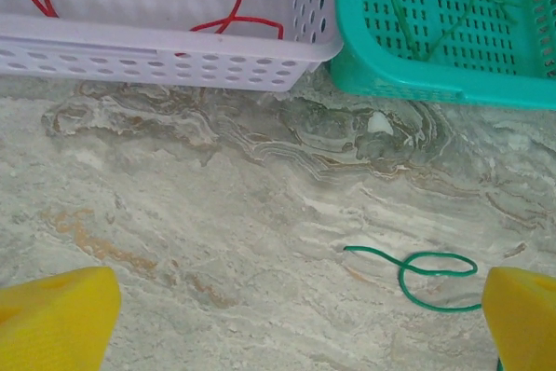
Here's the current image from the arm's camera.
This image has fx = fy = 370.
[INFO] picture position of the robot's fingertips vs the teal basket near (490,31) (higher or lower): Lower.
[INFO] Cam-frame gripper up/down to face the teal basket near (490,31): Up.
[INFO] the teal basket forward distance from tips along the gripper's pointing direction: 0.276 meters.
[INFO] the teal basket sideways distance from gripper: Right by 0.172 meters.
